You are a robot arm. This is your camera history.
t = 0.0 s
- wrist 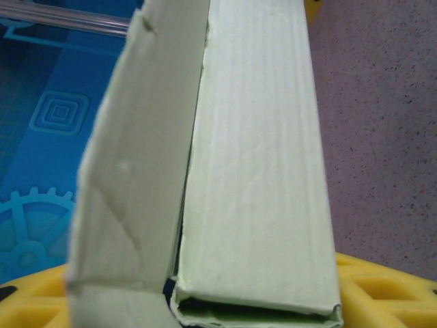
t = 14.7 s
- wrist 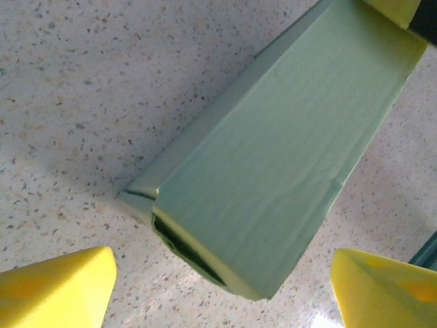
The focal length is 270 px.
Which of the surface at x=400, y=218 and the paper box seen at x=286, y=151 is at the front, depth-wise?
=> the paper box seen at x=286, y=151
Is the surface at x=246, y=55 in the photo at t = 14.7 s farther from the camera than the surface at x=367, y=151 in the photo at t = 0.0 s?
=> nope
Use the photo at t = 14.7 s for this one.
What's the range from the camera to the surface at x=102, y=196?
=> 15.8 centimeters
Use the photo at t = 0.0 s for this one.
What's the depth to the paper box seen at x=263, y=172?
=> 7.1 centimeters
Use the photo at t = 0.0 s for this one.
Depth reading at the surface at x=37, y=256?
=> 46.1 centimeters
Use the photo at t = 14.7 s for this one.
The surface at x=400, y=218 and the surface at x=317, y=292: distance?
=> 14.2 centimeters
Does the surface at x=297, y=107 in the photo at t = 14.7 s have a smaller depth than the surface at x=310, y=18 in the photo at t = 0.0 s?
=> yep
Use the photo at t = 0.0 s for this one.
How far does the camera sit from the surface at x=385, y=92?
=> 28.8 centimeters
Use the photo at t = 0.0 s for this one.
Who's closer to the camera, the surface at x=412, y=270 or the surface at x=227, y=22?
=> the surface at x=227, y=22
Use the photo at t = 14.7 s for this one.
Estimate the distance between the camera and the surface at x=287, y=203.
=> 7.9 centimeters
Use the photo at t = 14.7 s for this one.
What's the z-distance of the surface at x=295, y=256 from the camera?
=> 7.4 centimeters
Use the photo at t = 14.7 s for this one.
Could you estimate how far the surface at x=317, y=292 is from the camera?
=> 23.4 centimeters
